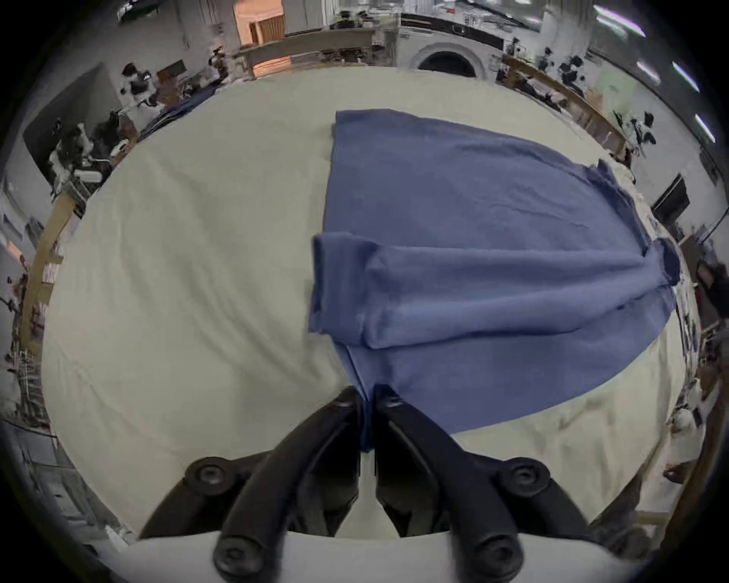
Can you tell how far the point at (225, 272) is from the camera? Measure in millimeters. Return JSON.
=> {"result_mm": 136}
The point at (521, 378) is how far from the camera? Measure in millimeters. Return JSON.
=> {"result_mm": 138}
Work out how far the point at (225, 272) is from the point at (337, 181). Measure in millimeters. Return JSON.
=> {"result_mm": 118}
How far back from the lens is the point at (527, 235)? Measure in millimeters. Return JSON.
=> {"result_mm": 170}
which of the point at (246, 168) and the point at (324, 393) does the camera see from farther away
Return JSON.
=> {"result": "point at (246, 168)"}
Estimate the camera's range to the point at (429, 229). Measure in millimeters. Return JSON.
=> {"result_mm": 168}
